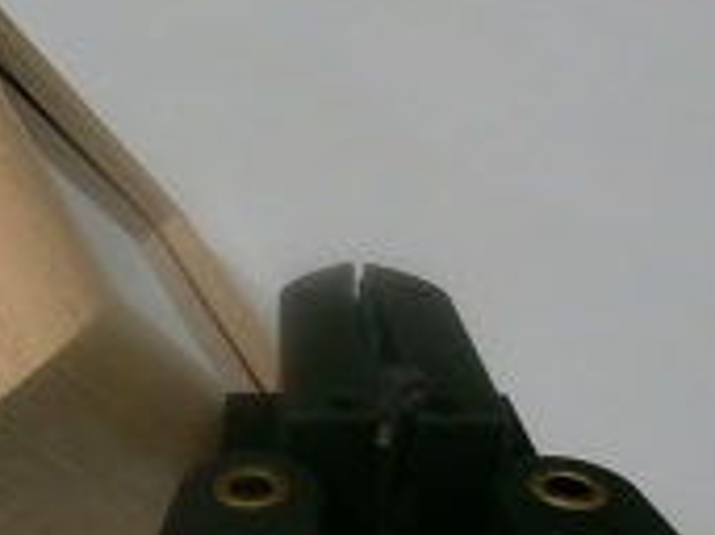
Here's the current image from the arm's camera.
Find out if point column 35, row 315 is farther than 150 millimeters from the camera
no

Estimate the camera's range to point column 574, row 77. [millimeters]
about 291 millimeters

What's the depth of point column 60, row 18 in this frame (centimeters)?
about 31.2 centimeters

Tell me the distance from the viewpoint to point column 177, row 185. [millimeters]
about 255 millimeters

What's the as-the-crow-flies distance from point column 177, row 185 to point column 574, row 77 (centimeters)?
about 12.8 centimeters

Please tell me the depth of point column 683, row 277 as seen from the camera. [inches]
about 9.2 inches

